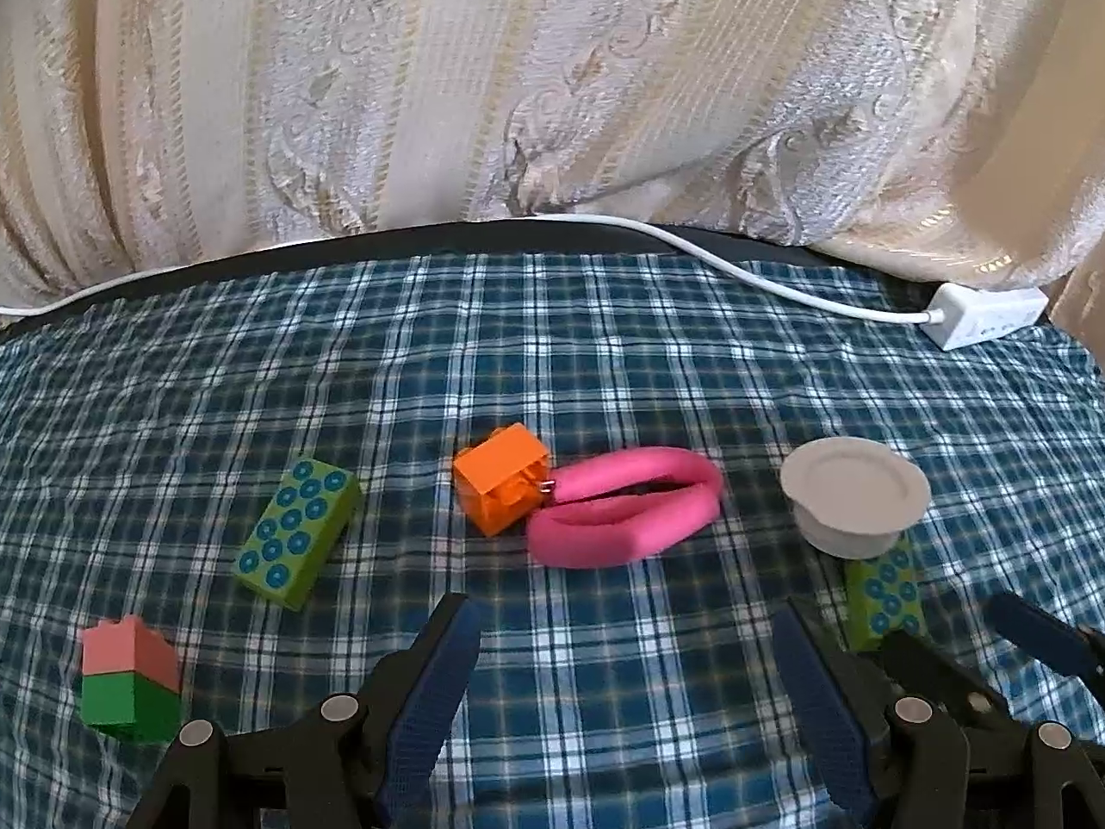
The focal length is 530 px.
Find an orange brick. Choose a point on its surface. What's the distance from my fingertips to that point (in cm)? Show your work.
Where the fingertips would meet: pixel (621, 600), depth ≈ 13.1 cm
Orange brick: pixel (503, 479), depth ≈ 18.3 cm
Forward = object depth - fingertip depth = 18.3 - 13.1 = 5.2 cm
Right of the fingertips ≈ -4.2 cm
Down from the fingertips ≈ -2.9 cm
Distance = sqrt(forward^2 + right^2 + down^2) = sqrt(5.2^2 + (-4.2)^2 + (-2.9)^2) = 7.3 cm
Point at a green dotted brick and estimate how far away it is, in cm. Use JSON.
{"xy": [299, 533], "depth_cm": 17.3}
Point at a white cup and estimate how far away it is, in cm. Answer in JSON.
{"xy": [856, 495], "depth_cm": 20.5}
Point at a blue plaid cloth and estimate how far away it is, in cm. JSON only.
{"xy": [622, 361], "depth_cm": 27.4}
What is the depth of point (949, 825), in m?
0.05
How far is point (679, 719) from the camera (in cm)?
16.7
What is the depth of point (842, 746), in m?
0.07
